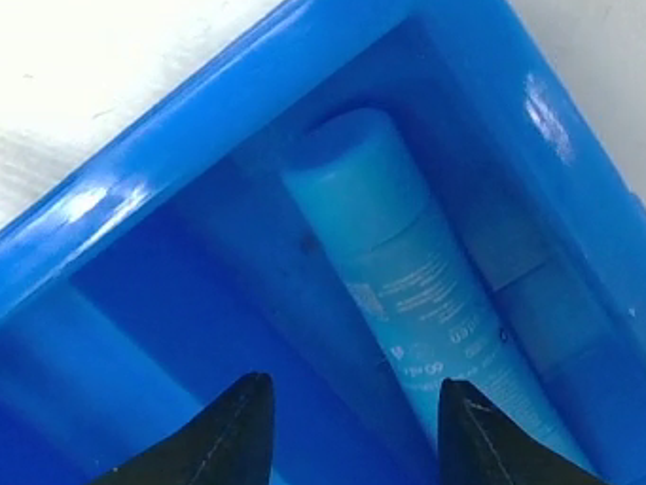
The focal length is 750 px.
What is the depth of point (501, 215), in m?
0.20
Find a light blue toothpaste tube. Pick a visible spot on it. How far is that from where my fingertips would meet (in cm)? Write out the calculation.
Where the fingertips would meet: pixel (352, 393), depth ~ 14.9 cm
Light blue toothpaste tube: pixel (419, 292), depth ~ 18.6 cm
Ahead = object depth - fingertip depth = 18.6 - 14.9 = 3.7 cm
Right of the fingertips ~ 1.6 cm
Down from the fingertips ~ -2.0 cm
Straight-line distance = sqrt(ahead**2 + right**2 + down**2) = sqrt(3.7**2 + 1.6**2 + (-2.0)**2) = 4.5 cm
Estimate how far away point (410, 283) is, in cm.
18.4
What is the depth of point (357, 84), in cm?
18.5
